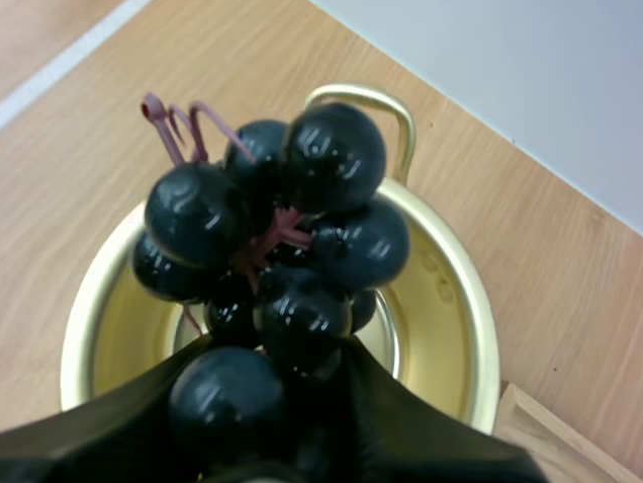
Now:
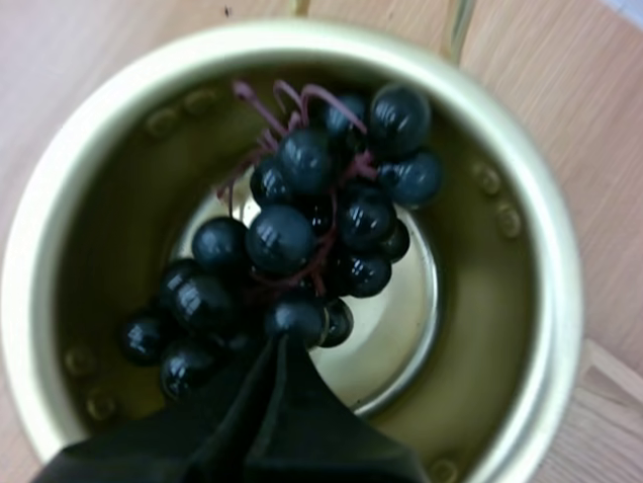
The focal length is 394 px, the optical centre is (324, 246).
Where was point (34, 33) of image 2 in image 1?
[69, 138]
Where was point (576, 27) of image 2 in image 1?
[485, 152]
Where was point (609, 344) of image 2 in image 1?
[529, 391]
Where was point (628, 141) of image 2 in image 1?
[528, 233]
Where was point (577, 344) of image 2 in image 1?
[495, 376]
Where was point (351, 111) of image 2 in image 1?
moved
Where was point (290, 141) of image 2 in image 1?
moved
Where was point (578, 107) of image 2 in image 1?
[491, 208]
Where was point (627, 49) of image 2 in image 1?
[519, 169]
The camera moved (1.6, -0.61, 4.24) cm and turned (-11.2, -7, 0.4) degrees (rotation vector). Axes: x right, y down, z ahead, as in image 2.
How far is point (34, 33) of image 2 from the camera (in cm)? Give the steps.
Match in image 1: (69, 138)
Lens distortion: small
Corrected for the turn = (69, 138) rotated by (11.2, 7, -0.4) degrees = (116, 62)
Disparity in x = 116 - 34 = 82 px
Pixels from centre = 116 - 324 = -208 px
Depth = (focal length * move right - pixels from centre * move ahead) / disparity = (394 * 1.6 - (-208) * 4.24) / 82 = (630.4 - (-881.92)) / 82 = 1512.32 / 82 = 18.4 cm
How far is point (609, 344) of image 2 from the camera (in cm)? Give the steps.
Match in image 1: (529, 391)
Lens distortion: small
Corrected for the turn = (529, 391) rotated by (11.2, 7, -0.4) degrees = (582, 314)
Disparity in y = 314 - 344 = -30 px
Pixels from centre = 314 - 246 = 68 px
Depth = (focal length * move down - pixels from centre * move ahead) / disparity = (394 * (-0.61) - 68 * 4.24) / (-30) = (-240.34 - 288.32) / (-30) = -528.66 / (-30) = 17.6 cm
